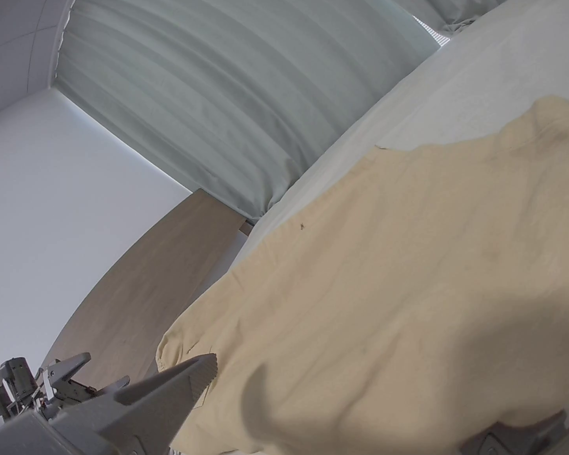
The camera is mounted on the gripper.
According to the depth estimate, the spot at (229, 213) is 53.0 inches from the camera.
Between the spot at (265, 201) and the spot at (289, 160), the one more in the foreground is the spot at (289, 160).
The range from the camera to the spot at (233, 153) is 46.1 inches.
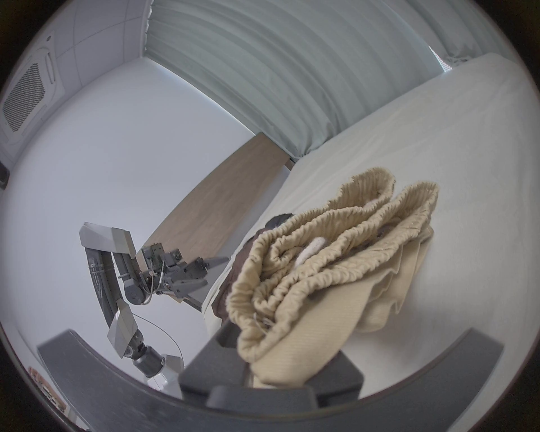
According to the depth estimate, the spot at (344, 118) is 34.7 inches from the camera.
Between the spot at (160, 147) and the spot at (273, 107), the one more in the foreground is the spot at (160, 147).
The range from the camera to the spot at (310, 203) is 22.7 inches.
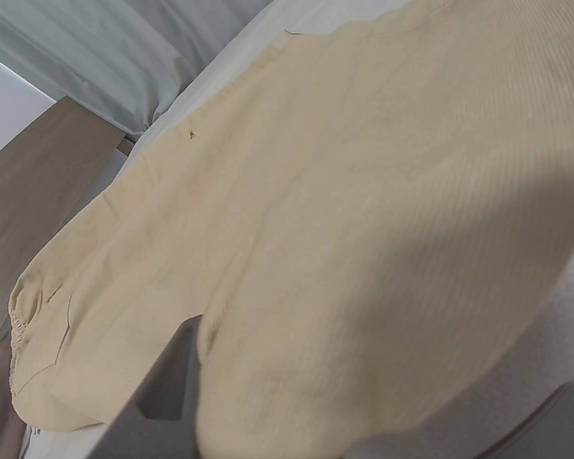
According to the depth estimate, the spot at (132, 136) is 42.5 inches from the camera.
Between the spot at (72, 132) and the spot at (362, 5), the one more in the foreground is the spot at (362, 5).
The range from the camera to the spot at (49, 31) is 23.3 inches.
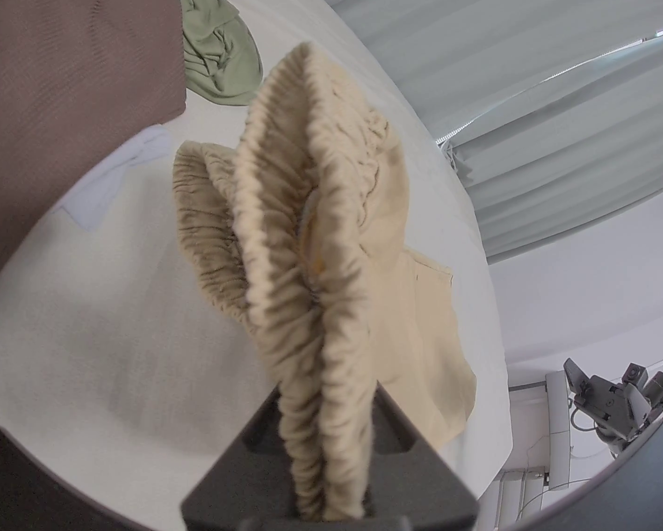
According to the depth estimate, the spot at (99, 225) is 3.7 inches from the camera.
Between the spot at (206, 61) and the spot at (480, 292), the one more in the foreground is the spot at (206, 61).
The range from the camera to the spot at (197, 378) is 4.7 inches.
